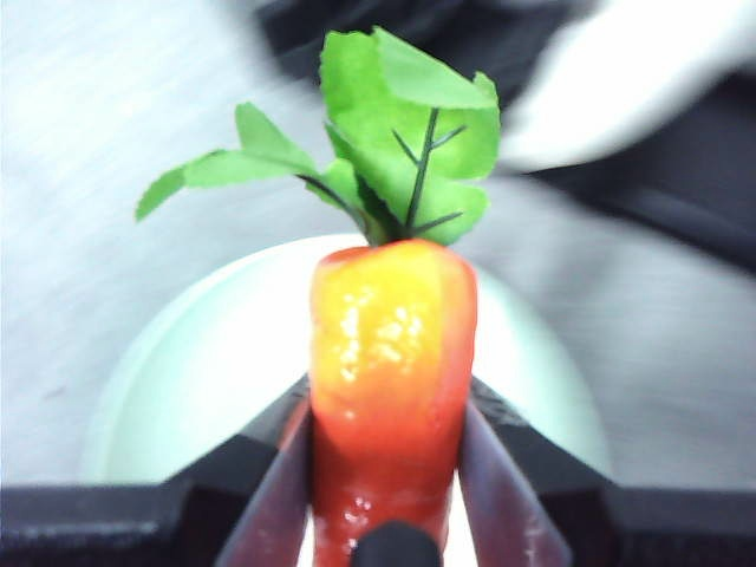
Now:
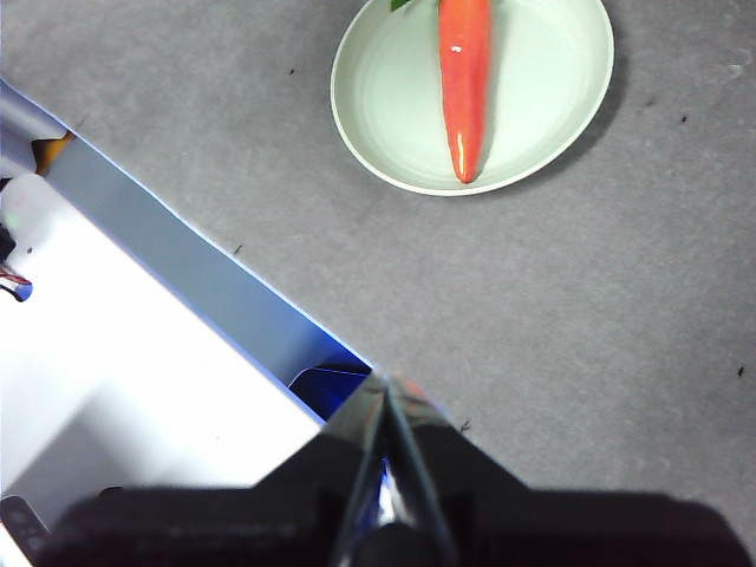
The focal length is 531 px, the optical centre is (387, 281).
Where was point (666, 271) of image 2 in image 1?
out of view
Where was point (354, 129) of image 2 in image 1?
hidden
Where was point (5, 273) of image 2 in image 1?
out of view
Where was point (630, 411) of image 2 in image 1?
out of view
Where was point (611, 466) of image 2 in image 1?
out of view
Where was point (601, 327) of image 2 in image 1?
out of view
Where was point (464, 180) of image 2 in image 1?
out of view
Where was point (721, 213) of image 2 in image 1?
out of view
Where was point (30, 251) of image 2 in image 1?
out of view
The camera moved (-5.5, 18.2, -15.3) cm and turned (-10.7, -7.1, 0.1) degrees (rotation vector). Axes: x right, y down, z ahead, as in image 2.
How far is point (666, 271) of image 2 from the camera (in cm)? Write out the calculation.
Match in image 1: out of view, so can't triangulate
Depth by eye ≈ 33.0 cm
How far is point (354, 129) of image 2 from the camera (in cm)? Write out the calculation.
Match in image 1: hidden, so can't triangulate
Depth by eye ≈ 41.4 cm
